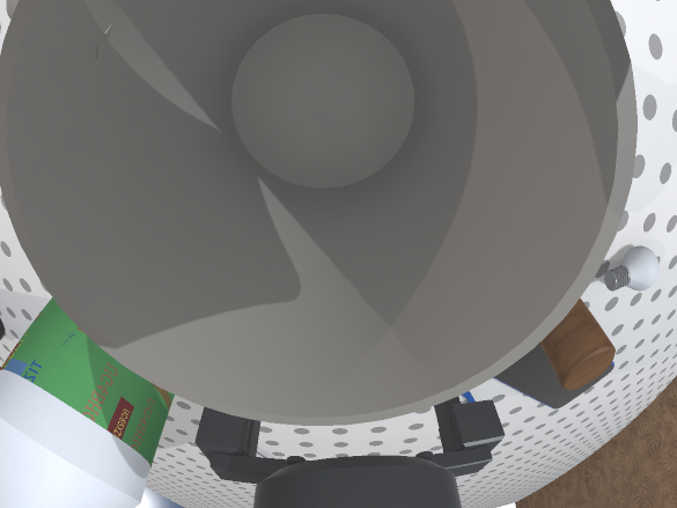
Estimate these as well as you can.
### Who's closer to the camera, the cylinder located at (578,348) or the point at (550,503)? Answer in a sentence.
For the cylinder located at (578,348) versus the point at (550,503), closer to the camera is the cylinder located at (578,348).

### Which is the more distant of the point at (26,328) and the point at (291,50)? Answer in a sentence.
Between the point at (26,328) and the point at (291,50), the more distant from the lens is the point at (26,328).

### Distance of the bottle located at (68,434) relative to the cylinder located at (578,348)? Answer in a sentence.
The Euclidean distance from the cylinder located at (578,348) to the bottle located at (68,434) measures 176 mm.

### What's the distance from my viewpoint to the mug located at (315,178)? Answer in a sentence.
Relative to the camera, the mug located at (315,178) sits at a depth of 107 mm.

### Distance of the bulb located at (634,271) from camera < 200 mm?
yes

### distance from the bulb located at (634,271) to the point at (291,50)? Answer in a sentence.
The Euclidean distance from the bulb located at (634,271) to the point at (291,50) measures 192 mm.

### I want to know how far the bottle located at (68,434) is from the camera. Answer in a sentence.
The camera is separated from the bottle located at (68,434) by 48 mm.

